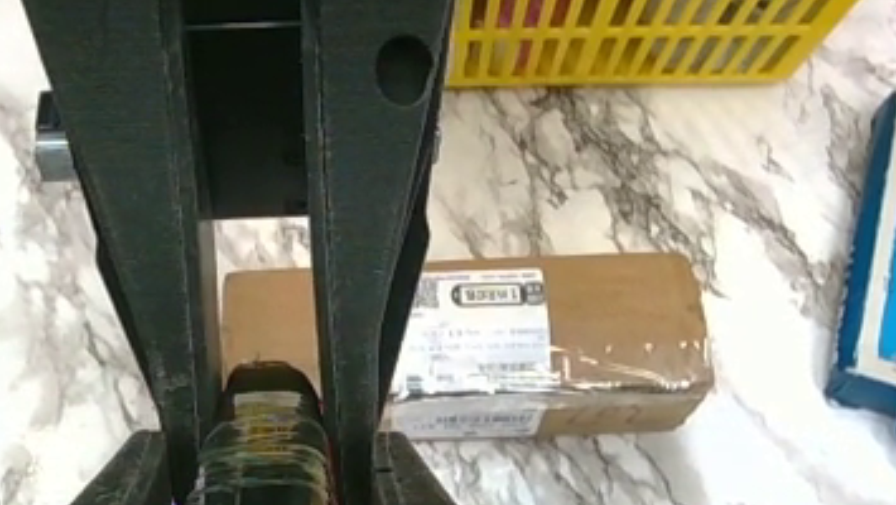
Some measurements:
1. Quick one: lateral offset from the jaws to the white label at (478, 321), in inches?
I need to move sideways to line up with the white label at (478, 321), and the move is 3.4 inches right.
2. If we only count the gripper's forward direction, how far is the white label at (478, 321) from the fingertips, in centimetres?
Looking down the gripper's axis, the fingertips are behind the white label at (478, 321) by 23.0 centimetres.
